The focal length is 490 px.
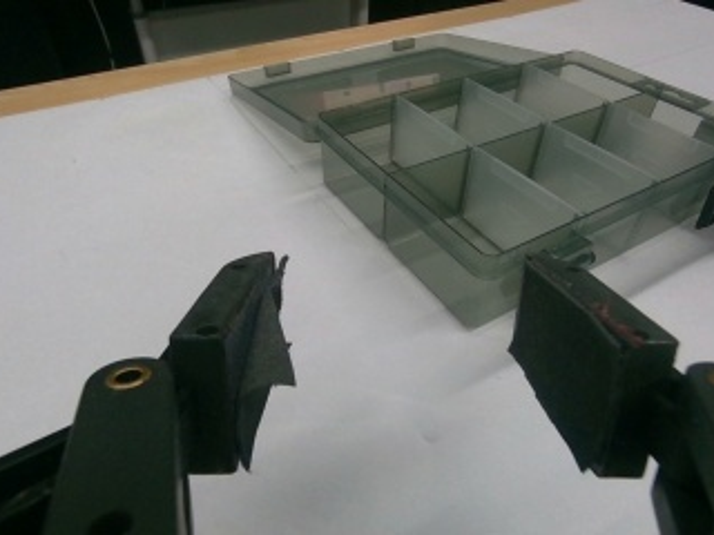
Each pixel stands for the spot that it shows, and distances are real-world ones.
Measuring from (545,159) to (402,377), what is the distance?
144 mm

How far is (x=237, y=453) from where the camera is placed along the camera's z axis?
7.7 cm

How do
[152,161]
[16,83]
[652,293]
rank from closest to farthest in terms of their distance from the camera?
[652,293], [152,161], [16,83]

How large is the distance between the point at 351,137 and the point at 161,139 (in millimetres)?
130

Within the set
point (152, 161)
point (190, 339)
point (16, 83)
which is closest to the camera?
point (190, 339)

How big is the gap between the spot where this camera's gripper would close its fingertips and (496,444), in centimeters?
8.1

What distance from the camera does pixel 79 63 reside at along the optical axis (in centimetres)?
149.3

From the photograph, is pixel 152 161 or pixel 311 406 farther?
pixel 152 161

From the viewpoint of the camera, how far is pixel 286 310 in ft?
0.67

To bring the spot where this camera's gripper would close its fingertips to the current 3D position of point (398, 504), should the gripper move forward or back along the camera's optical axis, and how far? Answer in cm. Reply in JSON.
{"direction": "forward", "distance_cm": 3.4}

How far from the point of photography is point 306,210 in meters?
0.26

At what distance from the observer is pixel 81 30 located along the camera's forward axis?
1.44 m

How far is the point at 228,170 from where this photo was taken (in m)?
0.28

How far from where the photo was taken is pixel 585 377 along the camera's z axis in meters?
0.08

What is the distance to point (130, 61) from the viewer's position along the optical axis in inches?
60.53

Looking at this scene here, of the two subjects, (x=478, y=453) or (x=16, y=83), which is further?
(x=16, y=83)

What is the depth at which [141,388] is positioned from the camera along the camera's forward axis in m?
0.06

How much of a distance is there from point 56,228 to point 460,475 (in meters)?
0.22

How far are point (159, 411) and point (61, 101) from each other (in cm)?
42.2

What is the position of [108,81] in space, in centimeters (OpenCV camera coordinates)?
(-21.7, -16.3, 41.7)

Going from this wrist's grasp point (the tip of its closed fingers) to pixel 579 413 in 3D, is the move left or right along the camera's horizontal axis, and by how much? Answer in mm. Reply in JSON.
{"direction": "right", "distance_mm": 28}

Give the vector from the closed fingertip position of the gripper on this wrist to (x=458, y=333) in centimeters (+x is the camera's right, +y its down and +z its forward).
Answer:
(3.3, 1.9, 8.4)

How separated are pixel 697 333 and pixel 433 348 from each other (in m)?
0.11

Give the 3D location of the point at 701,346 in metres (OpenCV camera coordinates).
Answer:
(0.139, 0.032, 0.195)

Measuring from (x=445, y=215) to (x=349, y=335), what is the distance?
0.09 meters

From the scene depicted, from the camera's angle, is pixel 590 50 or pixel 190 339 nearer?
pixel 190 339

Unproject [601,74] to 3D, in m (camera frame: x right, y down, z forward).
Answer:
(0.157, -0.124, 0.312)
